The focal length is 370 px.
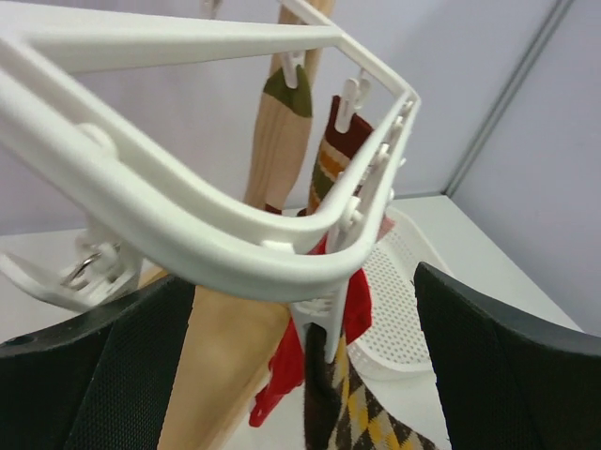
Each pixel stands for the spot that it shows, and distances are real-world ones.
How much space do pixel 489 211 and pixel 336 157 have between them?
75.3cm

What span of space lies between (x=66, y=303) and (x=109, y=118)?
2.35 inches

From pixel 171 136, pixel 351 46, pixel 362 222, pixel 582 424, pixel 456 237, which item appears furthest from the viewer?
pixel 456 237

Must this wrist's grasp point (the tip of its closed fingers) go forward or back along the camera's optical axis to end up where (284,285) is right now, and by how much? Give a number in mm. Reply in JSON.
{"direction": "back", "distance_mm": 67}

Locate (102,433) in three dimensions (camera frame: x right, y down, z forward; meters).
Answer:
(-0.047, 0.048, 0.083)

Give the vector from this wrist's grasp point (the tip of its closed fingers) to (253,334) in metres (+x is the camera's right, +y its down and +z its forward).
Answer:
(-0.079, 0.147, 0.413)

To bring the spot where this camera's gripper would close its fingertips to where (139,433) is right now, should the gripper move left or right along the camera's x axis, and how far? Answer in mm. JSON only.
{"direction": "left", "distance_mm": 44}

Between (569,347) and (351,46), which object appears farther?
(351,46)

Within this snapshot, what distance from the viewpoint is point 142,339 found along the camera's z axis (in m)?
0.10

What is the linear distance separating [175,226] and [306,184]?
755 millimetres

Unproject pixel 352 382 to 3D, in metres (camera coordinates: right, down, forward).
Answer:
(0.027, 0.090, 0.211)

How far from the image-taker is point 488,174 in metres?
0.96

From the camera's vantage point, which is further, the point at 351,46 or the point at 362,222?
the point at 351,46

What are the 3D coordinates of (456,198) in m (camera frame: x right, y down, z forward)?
(0.437, -0.081, 1.059)

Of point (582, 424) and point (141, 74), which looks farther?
point (141, 74)

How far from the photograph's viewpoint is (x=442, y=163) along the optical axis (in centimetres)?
97.9

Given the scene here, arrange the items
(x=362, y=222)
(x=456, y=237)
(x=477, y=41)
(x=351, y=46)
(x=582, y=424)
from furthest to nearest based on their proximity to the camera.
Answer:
(x=456, y=237) > (x=477, y=41) > (x=351, y=46) > (x=362, y=222) > (x=582, y=424)

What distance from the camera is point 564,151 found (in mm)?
795

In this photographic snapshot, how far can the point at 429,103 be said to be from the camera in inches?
31.95

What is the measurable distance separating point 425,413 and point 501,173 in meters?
0.65

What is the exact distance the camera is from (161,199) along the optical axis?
0.246 ft

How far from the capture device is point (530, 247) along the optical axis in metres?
0.89

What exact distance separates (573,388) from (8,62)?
12.7 centimetres

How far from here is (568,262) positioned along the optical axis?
813 millimetres

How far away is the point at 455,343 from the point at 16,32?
0.14m

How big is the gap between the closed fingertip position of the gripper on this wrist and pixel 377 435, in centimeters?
13.2

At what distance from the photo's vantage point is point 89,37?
99mm
